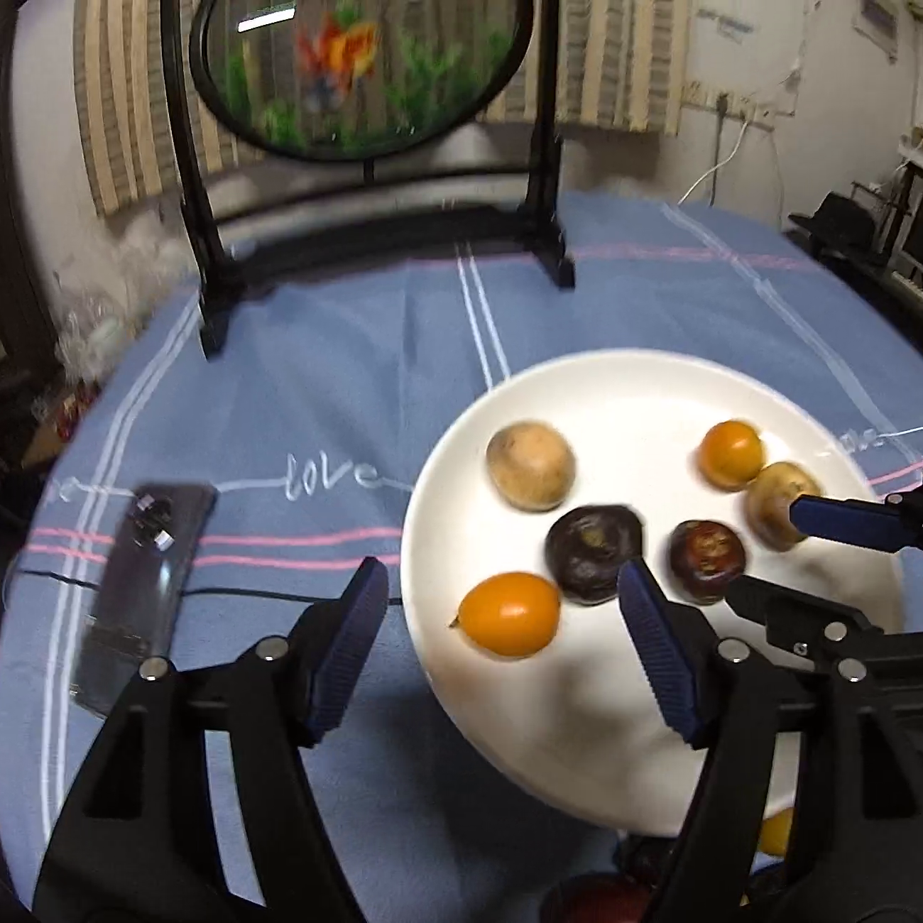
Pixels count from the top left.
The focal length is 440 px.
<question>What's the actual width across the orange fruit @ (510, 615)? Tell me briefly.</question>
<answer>The orange fruit @ (510, 615) is roughly 3.8 centimeters across.</answer>
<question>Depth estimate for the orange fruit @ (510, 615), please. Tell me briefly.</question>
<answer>The depth of the orange fruit @ (510, 615) is 15.1 centimeters.</answer>
